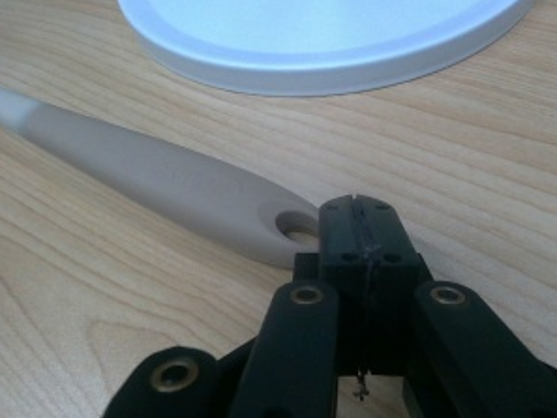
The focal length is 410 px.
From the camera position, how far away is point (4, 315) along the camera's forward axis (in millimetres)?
127

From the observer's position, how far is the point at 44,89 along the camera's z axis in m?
0.19

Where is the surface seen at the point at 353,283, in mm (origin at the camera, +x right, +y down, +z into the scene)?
(14, 14, 75)

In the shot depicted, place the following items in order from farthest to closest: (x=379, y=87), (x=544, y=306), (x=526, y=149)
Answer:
(x=379, y=87) > (x=526, y=149) > (x=544, y=306)

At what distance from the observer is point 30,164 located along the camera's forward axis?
0.531ft

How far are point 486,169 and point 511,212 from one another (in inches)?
0.66

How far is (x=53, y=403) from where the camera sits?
110 mm

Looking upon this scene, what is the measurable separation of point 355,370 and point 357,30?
0.13 m

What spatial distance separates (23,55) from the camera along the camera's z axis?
0.21 metres

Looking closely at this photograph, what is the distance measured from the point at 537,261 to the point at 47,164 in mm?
169

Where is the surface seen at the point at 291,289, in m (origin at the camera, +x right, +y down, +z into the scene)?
(0.002, 0.014, 0.073)

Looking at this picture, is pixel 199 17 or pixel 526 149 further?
pixel 199 17

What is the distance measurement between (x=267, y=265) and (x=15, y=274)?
8.1cm

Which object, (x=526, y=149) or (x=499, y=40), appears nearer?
(x=526, y=149)

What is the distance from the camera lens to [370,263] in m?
0.07

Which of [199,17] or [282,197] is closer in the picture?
[282,197]

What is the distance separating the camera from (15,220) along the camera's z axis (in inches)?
5.81

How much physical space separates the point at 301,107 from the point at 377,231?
0.270 feet

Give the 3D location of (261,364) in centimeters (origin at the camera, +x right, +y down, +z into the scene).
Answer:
(-0.2, 2.1, 5.6)

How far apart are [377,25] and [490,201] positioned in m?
0.08

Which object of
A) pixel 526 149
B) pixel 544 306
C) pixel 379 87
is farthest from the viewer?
pixel 379 87

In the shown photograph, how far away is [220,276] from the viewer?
0.12 m

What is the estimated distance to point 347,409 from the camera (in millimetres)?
84
